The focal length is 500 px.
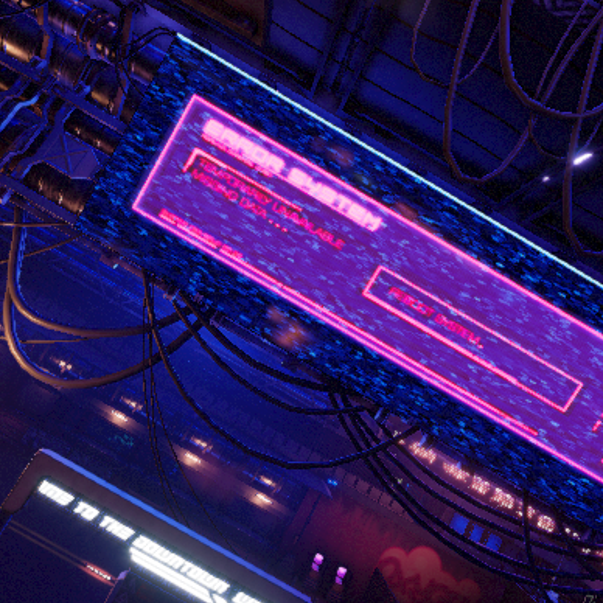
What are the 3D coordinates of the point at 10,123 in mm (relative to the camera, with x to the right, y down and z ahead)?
(-6336, -3919, 10493)

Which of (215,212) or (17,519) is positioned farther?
(17,519)

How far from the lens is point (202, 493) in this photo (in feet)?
106

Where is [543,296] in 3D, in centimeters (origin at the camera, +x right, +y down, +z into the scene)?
(478, -17, 982)

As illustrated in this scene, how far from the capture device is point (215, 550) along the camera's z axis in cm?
889

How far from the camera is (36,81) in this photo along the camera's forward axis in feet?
32.8

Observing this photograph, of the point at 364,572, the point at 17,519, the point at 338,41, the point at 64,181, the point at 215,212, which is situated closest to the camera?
the point at 338,41

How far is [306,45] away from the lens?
867 cm

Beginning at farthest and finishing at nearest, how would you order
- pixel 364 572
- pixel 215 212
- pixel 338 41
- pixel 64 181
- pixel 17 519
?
pixel 364 572 > pixel 17 519 > pixel 64 181 > pixel 215 212 > pixel 338 41

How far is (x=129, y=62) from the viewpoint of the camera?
1024cm

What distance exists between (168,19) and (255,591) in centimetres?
1055

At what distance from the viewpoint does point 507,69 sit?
4.96 m

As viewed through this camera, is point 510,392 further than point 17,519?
No

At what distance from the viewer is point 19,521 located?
21.4 metres

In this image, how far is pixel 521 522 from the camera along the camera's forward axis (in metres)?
12.1

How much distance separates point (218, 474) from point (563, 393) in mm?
25409

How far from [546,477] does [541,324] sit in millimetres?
3204

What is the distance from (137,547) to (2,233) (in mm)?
28460

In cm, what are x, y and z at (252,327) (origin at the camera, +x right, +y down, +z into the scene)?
(-98, 45, 1016)

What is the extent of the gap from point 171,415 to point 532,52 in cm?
2980

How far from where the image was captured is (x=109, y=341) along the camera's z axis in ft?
104

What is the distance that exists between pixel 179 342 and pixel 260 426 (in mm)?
22502

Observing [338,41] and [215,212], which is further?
[215,212]
